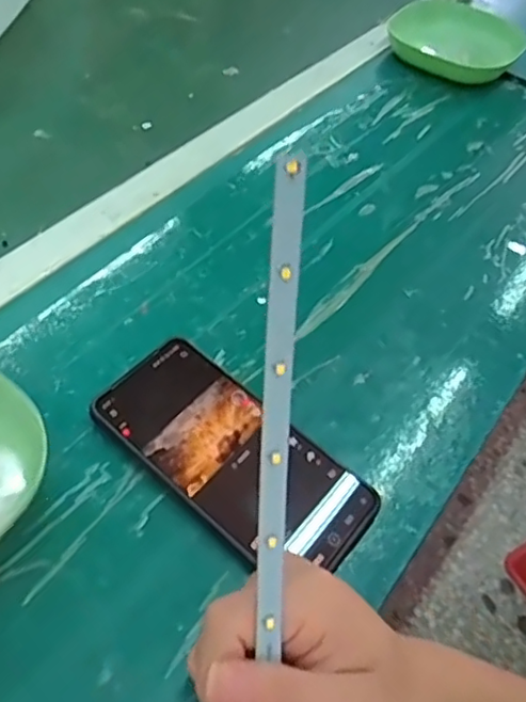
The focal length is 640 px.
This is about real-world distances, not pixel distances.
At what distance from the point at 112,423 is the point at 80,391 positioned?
0.039 meters

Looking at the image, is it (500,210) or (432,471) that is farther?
(500,210)

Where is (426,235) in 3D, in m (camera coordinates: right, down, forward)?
(0.135, -0.096, 0.524)

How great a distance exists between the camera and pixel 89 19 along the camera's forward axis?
2.451 feet

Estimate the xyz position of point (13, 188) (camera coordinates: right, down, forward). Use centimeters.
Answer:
(-21.4, -13.9, 53.3)

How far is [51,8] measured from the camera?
29.98 inches

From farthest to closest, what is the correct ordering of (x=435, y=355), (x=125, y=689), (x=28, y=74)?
(x=28, y=74) > (x=435, y=355) > (x=125, y=689)

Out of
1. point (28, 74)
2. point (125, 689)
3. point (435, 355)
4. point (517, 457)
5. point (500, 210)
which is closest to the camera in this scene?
point (125, 689)

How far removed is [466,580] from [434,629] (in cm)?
10.6

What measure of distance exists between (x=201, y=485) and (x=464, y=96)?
51.5 cm

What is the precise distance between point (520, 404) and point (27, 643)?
4.136 ft

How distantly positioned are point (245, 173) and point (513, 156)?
0.269 meters

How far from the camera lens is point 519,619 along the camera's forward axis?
44.36 inches

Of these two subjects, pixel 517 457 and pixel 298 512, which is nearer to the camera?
pixel 298 512

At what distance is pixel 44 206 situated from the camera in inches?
20.33

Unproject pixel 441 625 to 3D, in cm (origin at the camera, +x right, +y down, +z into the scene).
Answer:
(28.9, 44.2, 110.2)

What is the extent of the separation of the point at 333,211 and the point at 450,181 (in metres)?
0.127

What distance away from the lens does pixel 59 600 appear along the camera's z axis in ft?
1.099

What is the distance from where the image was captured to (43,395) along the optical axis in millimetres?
399

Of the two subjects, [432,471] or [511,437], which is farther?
[511,437]

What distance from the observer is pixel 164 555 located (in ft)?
1.135

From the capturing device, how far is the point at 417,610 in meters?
1.109

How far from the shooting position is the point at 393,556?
1.191 ft
